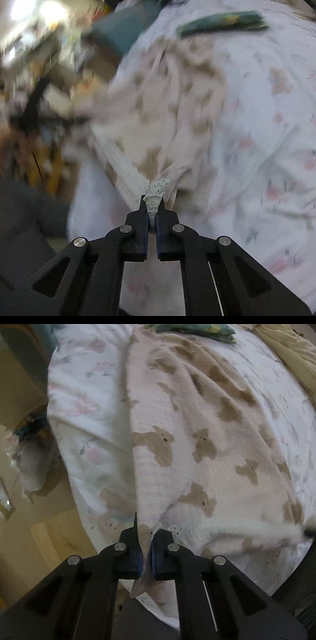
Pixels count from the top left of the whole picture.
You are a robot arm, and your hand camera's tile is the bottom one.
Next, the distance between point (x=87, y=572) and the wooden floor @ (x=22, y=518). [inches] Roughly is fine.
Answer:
Somewhere around 31 in.
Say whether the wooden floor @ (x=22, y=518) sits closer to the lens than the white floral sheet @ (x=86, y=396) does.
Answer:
no
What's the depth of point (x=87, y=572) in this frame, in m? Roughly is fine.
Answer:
0.06 m from the camera.
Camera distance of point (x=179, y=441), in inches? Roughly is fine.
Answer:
7 in from the camera.
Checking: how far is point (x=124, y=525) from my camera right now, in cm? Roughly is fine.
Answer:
Depth: 17 cm.
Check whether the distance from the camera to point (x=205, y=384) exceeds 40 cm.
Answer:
no
